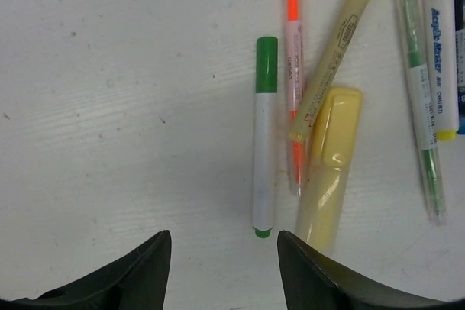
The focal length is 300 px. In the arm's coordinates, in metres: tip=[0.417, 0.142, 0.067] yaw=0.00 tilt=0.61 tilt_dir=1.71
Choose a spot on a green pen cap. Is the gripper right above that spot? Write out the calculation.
Green pen cap: pixel (267, 45)
Where the gripper would land: (232, 192)
Error right in the image ≈ 0.020 m
Error up in the image ≈ 0.090 m
Image right, in the arm's axes = (cos(yaw), sin(yaw)) = (cos(0.00), sin(0.00)) = (1.000, 0.000)
Image up, in the arm's axes = (-sin(yaw), cos(yaw)) = (0.000, 1.000)
Move = error right × image right + error up × image up = 0.020 × (1.000, 0.000) + 0.090 × (0.000, 1.000) = (0.020, 0.090) m
Target = tip + move = (0.417, 0.142) + (0.020, 0.090) = (0.437, 0.232) m
Distance to move = √(0.020² + 0.090²) = 0.092 m
Lined up (within 0.02 m)? 0.092 ≥ 0.02, so no
